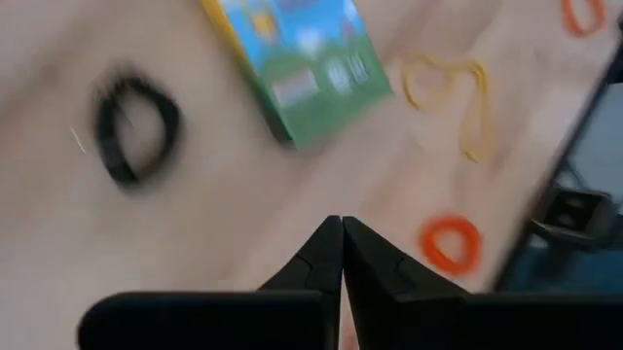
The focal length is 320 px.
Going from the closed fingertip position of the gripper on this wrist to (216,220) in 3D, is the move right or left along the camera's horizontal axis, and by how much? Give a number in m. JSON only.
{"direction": "left", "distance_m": 0.065}

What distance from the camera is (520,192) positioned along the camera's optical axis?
283 millimetres

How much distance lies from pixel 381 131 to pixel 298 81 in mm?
80

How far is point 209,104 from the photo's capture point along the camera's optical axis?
0.172 metres

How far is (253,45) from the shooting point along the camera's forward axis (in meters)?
0.153

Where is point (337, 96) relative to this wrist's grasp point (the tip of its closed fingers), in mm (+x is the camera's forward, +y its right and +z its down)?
(63, 3, -63)

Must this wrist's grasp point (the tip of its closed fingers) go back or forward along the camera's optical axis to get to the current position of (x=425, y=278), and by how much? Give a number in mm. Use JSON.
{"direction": "back", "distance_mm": 46}

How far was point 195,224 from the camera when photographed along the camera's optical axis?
0.565ft

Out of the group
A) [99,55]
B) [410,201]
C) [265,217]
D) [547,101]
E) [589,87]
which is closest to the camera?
[99,55]

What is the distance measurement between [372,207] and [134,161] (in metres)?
0.147

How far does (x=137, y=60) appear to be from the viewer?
156 mm

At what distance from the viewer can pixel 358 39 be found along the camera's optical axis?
0.577ft

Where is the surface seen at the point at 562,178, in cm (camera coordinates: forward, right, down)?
(30.5, 24.3, 0.1)

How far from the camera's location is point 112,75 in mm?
152

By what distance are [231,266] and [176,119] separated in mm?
87

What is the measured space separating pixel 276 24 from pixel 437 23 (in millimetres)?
140

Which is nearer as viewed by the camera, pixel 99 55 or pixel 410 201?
pixel 99 55

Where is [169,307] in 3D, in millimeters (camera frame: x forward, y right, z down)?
(35, -16, 14)

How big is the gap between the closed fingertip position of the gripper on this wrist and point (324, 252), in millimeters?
34

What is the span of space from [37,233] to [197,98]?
9.8 centimetres

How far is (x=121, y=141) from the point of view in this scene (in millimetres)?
155

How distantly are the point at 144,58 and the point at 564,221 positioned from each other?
0.331 m

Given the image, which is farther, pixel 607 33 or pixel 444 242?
pixel 607 33

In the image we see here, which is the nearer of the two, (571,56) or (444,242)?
(444,242)

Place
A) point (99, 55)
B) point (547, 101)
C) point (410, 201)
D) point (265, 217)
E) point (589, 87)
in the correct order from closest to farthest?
1. point (99, 55)
2. point (265, 217)
3. point (410, 201)
4. point (547, 101)
5. point (589, 87)

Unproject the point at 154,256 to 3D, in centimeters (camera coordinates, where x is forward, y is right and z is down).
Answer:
(16.5, -8.4, 4.1)

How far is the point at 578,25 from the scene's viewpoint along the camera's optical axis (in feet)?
0.998
